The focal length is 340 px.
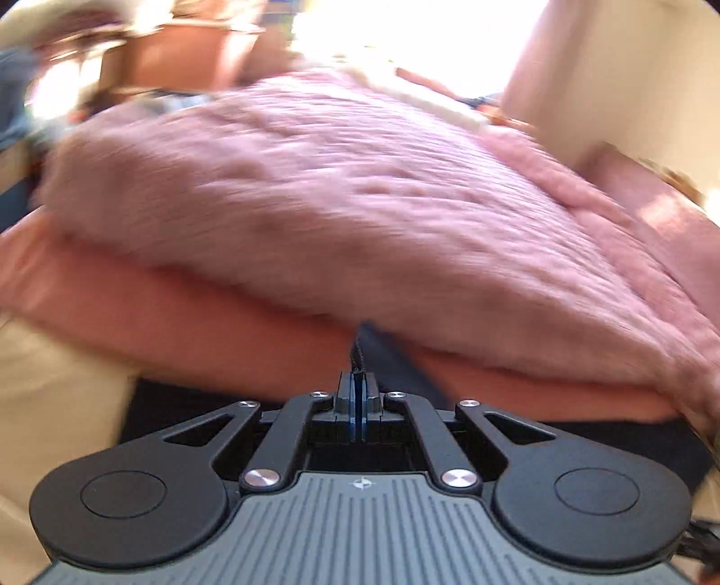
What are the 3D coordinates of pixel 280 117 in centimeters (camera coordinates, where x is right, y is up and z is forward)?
(-17.4, 39.0, 63.2)

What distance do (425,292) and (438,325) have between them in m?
0.038

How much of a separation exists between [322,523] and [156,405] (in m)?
0.224

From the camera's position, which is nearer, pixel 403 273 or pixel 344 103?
pixel 403 273

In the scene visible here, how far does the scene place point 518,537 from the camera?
4.2 cm

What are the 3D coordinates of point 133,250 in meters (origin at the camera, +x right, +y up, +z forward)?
(-0.208, 0.045, 0.255)

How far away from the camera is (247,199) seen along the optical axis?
250mm

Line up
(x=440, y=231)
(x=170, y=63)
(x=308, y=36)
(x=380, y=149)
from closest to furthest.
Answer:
(x=440, y=231)
(x=380, y=149)
(x=170, y=63)
(x=308, y=36)

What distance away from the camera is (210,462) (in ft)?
0.202

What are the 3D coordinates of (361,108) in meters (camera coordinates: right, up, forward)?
(-0.003, 0.736, 1.151)

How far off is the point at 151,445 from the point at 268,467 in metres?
0.030

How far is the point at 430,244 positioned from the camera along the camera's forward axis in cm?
30.9

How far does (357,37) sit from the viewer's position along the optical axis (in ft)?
5.638

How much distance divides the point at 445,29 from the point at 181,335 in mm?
2455

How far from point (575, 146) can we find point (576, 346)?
2.374m

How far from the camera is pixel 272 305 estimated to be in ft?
0.963

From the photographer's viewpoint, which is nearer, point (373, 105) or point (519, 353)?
point (519, 353)

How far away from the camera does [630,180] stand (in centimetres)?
159.7

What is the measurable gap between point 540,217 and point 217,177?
88.9 cm

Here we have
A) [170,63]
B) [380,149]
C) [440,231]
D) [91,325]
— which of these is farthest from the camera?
[170,63]

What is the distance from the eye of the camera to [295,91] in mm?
1078

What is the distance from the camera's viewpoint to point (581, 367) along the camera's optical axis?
0.389 metres

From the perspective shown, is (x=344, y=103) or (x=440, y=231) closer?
(x=440, y=231)
